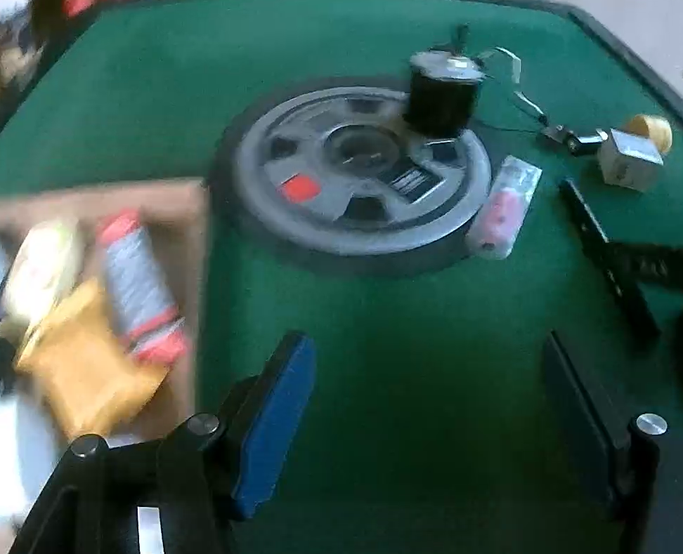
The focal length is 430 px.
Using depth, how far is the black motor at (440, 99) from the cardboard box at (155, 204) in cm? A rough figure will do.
21
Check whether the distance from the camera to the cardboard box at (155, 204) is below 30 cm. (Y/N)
Y
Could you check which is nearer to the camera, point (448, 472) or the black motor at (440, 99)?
point (448, 472)
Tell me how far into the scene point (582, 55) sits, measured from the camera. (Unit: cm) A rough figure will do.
46
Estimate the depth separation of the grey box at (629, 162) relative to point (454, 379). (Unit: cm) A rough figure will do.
7
